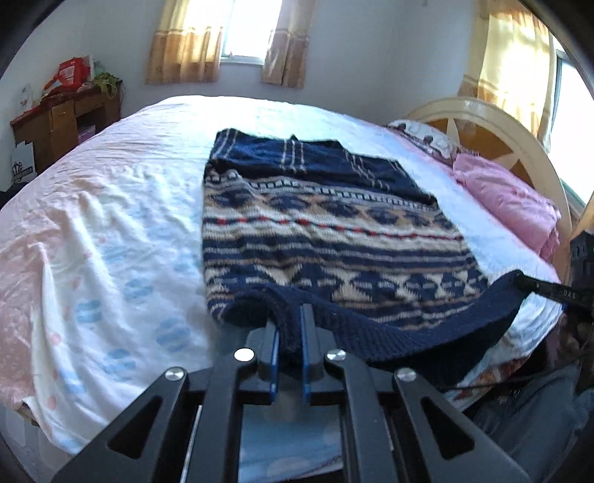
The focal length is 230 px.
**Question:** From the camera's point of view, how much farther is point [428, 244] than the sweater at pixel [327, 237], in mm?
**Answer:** 41 mm

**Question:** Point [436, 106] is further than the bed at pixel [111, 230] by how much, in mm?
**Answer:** 1012 mm

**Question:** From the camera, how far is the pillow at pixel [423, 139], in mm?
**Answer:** 1071 mm

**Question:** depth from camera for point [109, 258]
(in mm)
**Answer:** 176 mm

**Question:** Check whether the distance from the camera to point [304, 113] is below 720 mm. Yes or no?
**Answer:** no

